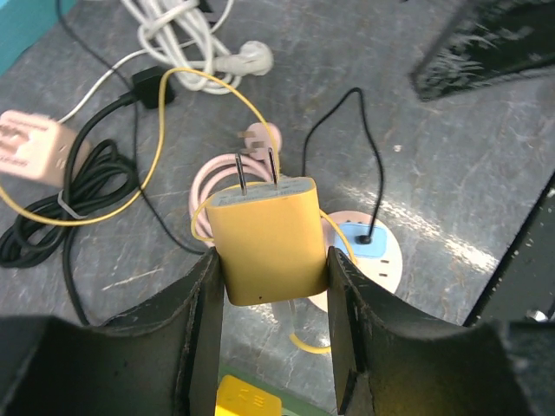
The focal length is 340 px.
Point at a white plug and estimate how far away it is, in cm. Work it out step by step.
Position in the image: (35, 143)
Edge pixels: (24, 178), (41, 115)
Apparent size = sqrt((41 - 24)^2 + (178 - 115)^2) = 65 px
True size ≈ 5.9 cm
Depth = focal length * true size / apparent size = 340 * 5.9 / 65 = 30.9 cm
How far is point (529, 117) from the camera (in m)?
0.354
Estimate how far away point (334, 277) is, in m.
0.118
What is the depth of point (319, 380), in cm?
34.3
